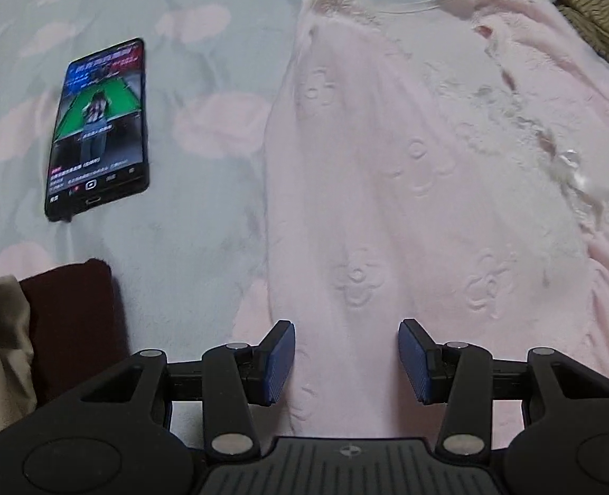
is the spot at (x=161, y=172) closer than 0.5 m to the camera yes
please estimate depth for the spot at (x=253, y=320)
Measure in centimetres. 19.2 cm
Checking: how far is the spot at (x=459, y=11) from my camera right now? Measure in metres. 0.340 m
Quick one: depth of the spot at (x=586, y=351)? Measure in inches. 6.5 in
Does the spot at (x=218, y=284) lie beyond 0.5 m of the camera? no
